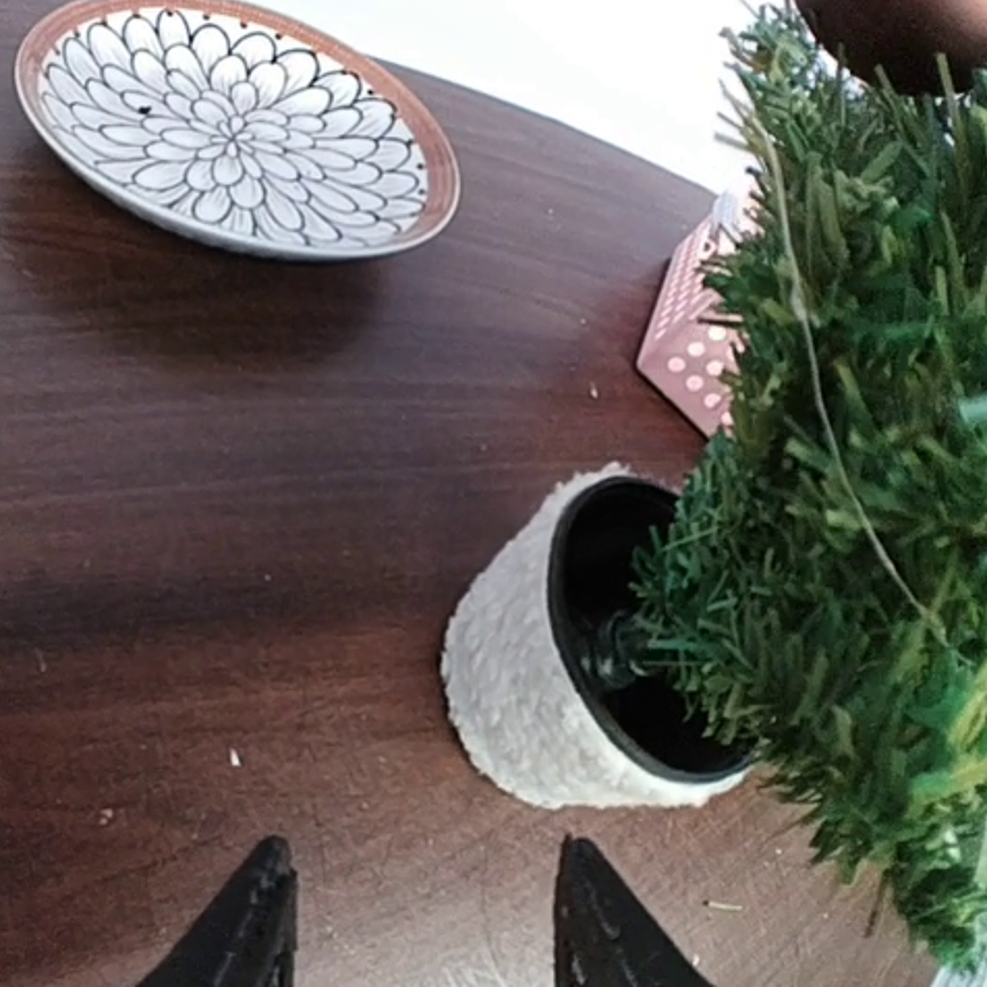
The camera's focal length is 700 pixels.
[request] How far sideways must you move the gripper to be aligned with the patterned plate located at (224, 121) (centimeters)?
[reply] left 9.6
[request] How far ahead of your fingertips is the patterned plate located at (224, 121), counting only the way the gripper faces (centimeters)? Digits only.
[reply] 27.0
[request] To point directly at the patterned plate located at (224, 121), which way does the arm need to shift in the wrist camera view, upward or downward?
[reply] up
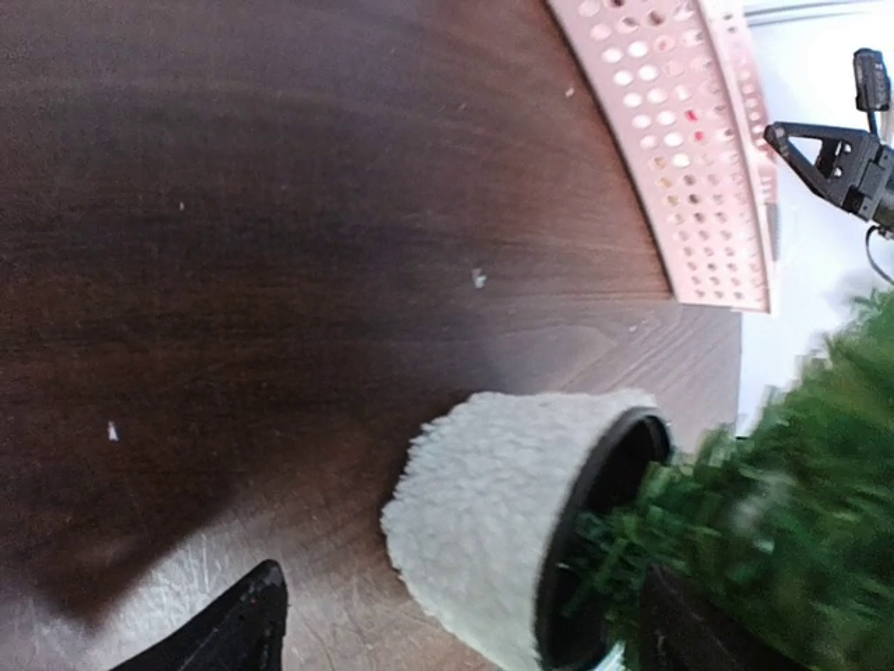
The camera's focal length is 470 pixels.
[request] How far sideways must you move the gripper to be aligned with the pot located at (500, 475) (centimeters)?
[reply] right 1.0
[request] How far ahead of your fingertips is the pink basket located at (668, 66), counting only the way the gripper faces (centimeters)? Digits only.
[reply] 18.1
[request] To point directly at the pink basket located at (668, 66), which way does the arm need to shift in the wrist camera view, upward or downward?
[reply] up
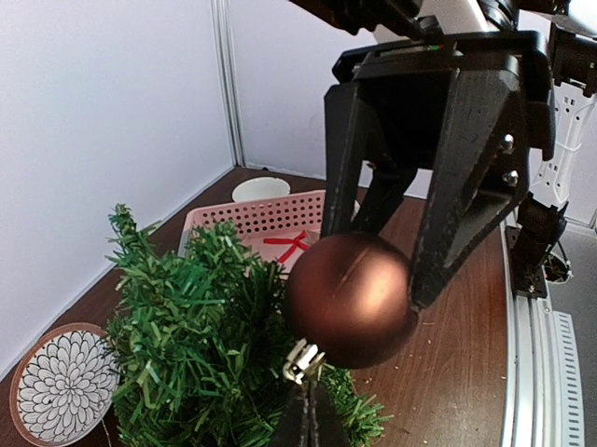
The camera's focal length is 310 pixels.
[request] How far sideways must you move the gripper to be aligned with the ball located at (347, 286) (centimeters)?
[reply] right 1.1
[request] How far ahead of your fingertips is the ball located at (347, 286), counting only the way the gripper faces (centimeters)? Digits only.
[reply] 1.3
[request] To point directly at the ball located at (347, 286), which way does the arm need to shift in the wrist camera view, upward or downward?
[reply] up
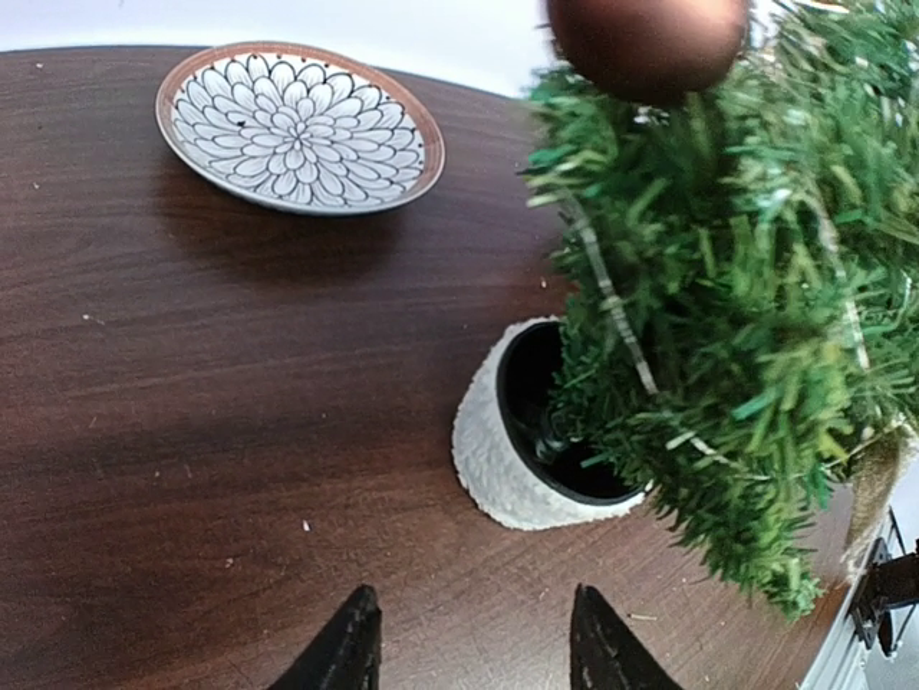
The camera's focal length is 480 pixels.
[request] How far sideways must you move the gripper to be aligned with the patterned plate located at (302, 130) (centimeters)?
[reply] left 12.9
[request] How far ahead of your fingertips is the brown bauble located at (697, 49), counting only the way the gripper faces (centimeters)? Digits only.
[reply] 2.6
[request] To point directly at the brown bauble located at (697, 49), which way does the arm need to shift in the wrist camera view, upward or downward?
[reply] up
